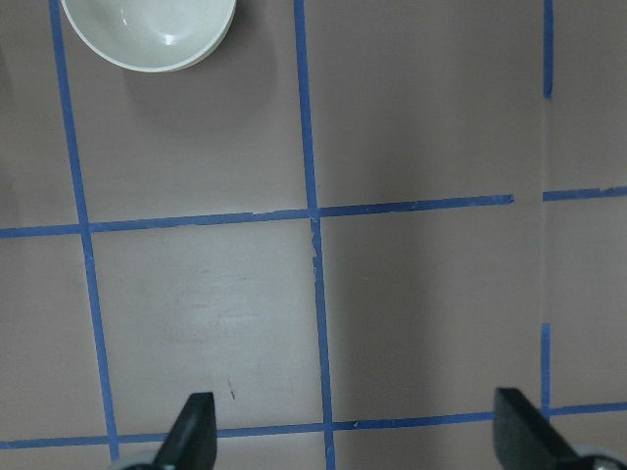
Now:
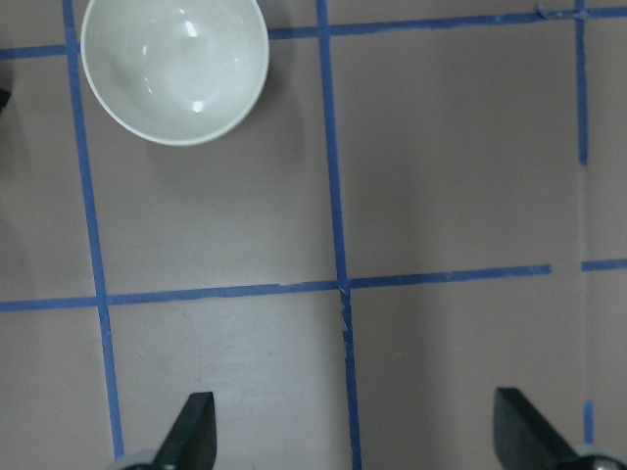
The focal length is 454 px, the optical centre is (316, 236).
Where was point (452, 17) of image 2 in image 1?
out of view
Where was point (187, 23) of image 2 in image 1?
out of view
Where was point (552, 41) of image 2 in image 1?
out of view
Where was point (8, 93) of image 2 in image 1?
out of view
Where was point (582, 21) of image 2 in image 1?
out of view
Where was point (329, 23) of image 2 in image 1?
out of view
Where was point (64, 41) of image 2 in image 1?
out of view
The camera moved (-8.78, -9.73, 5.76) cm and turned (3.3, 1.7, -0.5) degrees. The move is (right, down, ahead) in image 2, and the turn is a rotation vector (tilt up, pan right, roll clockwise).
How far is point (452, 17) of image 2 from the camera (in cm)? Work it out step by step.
Match in image 1: out of view, so can't triangulate
Estimated depth ≈ 39.8 cm
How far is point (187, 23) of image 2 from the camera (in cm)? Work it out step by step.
Match in image 1: out of view, so can't triangulate
Estimated depth ≈ 39.2 cm
